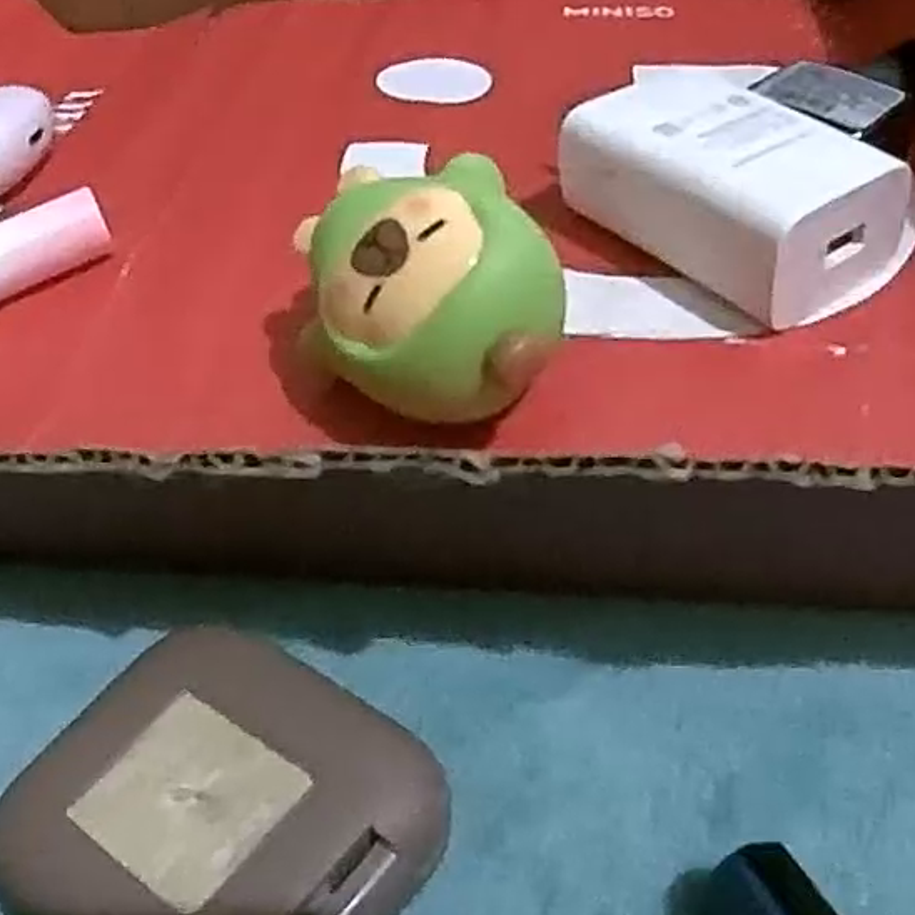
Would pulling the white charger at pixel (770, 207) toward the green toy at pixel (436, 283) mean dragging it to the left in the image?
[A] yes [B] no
[A]
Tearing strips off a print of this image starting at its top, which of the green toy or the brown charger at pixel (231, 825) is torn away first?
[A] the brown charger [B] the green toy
[B]
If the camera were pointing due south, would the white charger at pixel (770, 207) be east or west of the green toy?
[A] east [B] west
[B]
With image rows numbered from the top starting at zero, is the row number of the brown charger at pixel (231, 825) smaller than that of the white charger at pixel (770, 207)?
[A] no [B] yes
[A]
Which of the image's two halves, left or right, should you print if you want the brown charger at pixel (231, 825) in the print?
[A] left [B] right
[A]
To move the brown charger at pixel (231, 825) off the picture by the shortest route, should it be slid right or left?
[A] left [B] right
[A]
